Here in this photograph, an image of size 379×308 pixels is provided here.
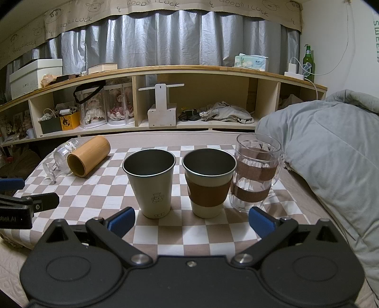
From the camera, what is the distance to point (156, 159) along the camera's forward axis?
0.988 ft

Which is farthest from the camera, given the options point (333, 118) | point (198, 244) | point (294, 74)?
point (294, 74)

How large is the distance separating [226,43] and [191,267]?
46.14 inches

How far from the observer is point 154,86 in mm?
722

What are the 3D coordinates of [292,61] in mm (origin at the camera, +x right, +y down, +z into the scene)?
(703, -732, 946)

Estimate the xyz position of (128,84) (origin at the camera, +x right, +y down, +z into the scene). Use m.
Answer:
(-0.322, -0.390, 0.766)

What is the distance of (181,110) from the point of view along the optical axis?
1004 millimetres

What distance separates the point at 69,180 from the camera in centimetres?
38.1

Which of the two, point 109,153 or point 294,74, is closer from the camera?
point 109,153

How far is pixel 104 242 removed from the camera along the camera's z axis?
62mm

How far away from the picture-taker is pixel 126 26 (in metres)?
0.773

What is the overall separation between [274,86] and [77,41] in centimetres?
128.1

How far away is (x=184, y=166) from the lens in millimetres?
254

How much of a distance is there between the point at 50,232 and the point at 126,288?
5.4cm

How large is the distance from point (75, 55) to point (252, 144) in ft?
4.099

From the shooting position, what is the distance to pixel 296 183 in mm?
522

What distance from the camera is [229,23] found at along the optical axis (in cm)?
81.9

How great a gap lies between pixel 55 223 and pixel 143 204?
0.214 m

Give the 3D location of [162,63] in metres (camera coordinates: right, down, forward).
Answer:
(-0.190, -0.617, 0.945)

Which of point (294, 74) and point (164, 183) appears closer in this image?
point (164, 183)

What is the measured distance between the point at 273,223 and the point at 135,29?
1195mm

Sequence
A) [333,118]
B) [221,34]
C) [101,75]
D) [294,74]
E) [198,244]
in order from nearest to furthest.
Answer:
[198,244] < [333,118] < [101,75] < [294,74] < [221,34]

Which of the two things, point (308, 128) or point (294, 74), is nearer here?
point (308, 128)
